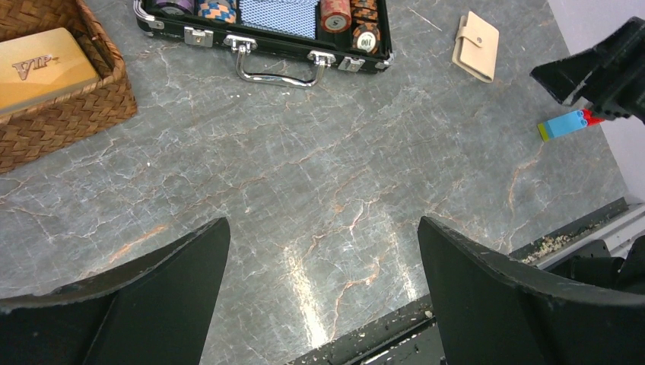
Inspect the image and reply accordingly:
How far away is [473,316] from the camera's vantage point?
0.09 m

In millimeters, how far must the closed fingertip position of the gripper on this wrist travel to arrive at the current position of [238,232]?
215

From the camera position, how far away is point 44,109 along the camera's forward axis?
9.22 inches

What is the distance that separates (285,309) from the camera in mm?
342

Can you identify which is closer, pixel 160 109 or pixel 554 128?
pixel 160 109

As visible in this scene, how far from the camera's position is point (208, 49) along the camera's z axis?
373 millimetres

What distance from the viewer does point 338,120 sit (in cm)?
41.9

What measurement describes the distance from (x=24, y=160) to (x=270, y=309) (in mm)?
254

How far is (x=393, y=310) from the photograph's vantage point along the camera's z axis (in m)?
0.39

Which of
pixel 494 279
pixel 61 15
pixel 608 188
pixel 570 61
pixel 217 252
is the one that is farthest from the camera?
pixel 608 188

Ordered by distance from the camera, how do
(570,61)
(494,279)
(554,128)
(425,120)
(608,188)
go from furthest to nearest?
(608,188)
(554,128)
(425,120)
(570,61)
(494,279)

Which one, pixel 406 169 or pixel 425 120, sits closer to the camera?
pixel 406 169

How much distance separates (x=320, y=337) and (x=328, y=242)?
0.331ft

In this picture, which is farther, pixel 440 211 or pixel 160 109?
pixel 440 211

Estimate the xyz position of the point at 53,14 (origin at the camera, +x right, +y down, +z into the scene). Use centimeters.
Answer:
(-24.0, -14.8, 28.6)

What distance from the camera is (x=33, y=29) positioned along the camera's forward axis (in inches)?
11.32

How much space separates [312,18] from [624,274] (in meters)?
0.52

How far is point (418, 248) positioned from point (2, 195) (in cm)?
42.3

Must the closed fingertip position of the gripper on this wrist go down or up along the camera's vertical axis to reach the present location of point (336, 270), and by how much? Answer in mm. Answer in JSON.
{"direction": "down", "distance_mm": 79}

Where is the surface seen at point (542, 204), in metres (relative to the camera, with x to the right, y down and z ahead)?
(0.353, 0.034, 0.537)

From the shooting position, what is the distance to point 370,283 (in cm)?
38.5

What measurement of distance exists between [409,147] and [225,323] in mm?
314

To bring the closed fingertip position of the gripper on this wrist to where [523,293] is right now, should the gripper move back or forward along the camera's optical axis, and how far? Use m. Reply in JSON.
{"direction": "back", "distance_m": 0.078}

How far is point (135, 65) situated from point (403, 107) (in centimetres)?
33.3

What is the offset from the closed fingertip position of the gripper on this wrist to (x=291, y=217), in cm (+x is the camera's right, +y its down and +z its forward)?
(-3.8, 1.8, 21.8)

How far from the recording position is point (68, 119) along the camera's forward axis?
26.1cm

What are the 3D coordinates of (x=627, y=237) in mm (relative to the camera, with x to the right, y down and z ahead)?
(560, 100, 609)
